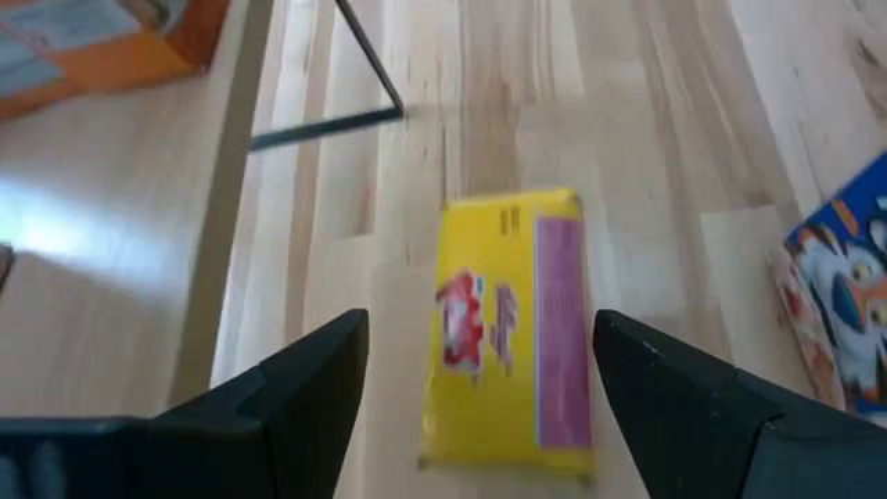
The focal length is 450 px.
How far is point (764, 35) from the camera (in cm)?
25.1
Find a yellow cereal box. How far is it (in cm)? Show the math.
Position in the image: (506, 409)
Edge pixels: (506, 196), (506, 465)
Size in the image = 465 - 196 = 269 px
Real size ~ 6.5 cm
Distance = focal length * real size / size in the image = 450 * 6.5 / 269 = 10.9 cm
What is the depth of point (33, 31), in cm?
12.2
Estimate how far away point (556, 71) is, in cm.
28.1
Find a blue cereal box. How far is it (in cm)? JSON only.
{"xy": [829, 268], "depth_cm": 16.4}
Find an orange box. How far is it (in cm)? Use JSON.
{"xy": [112, 46], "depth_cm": 12.6}
